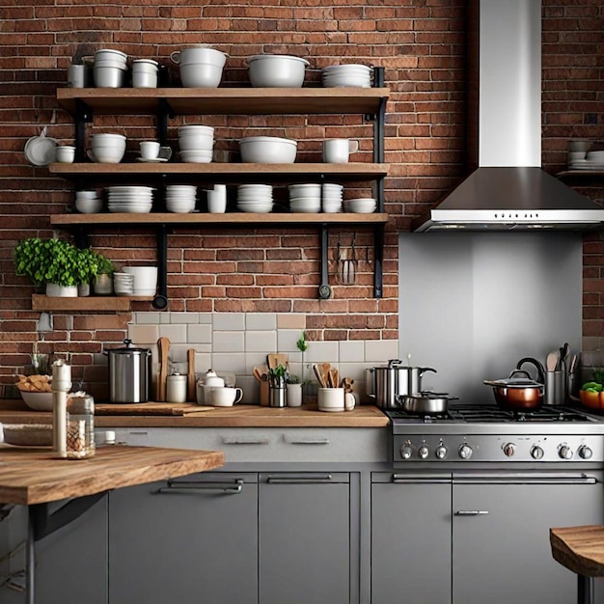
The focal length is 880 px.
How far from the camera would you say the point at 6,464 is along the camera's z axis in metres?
2.69

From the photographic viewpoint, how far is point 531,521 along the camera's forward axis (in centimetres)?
405

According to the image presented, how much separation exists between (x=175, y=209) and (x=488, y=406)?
1.98 m

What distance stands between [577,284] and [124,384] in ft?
8.23

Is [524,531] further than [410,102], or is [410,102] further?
[410,102]

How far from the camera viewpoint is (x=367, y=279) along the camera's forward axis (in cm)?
488

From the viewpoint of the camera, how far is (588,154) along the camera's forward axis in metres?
4.71

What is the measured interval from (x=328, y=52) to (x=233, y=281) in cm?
137

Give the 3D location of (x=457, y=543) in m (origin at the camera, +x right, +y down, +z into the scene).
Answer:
(0.72, 1.12, 4.07)

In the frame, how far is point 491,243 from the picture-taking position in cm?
486

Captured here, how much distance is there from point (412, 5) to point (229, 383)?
2.31 meters

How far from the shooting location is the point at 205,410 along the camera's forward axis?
4359 millimetres

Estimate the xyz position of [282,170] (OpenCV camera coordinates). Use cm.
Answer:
(-10, -68, 455)

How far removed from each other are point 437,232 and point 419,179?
310 mm

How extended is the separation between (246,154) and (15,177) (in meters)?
1.34

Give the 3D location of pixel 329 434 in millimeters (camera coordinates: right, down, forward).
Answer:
(130, 625, 4156)

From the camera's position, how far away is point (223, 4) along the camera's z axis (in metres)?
4.89

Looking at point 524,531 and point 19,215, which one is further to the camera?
point 19,215

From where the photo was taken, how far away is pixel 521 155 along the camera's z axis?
14.9ft

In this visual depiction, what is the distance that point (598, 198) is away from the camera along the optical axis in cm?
486
